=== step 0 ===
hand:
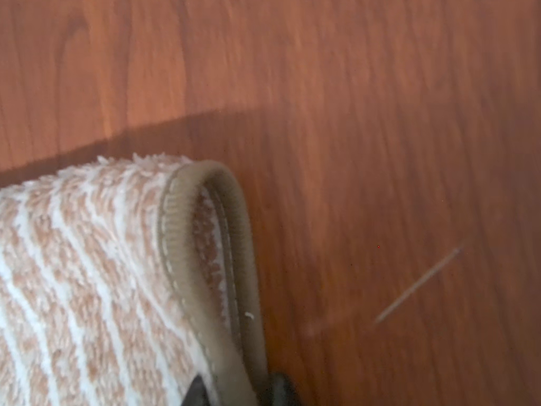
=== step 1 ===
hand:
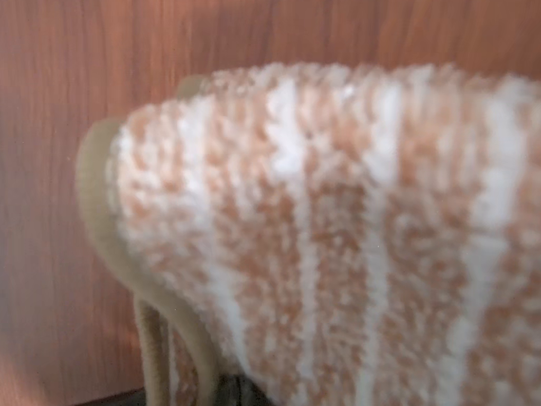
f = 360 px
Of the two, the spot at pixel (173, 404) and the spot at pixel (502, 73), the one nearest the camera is the spot at pixel (502, 73).
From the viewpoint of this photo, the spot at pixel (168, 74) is 93 mm away.
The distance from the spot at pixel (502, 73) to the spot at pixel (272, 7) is 47 mm.
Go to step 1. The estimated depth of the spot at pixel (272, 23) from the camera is 79 mm.
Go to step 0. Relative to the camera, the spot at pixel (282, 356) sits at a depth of 99 mm.
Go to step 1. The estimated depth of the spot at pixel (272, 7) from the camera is 79 mm.
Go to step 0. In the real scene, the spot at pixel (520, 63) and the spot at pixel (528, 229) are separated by 34 mm, point to point.
